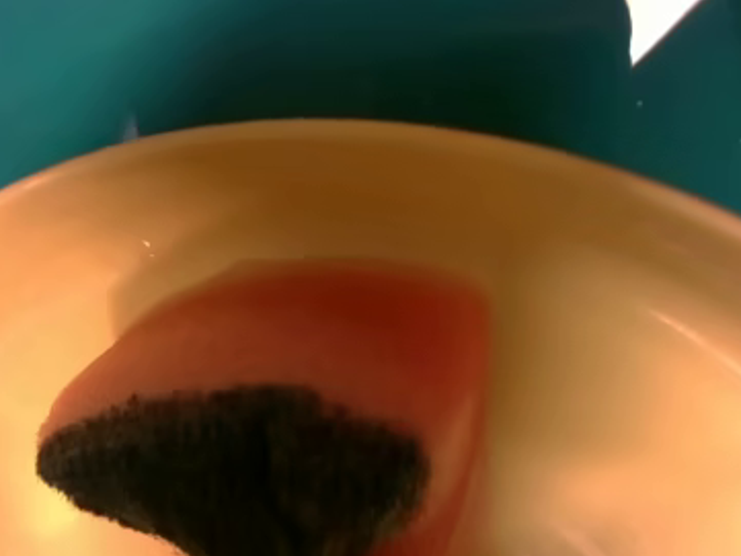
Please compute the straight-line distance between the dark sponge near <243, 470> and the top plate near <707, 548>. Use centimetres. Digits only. 6.5
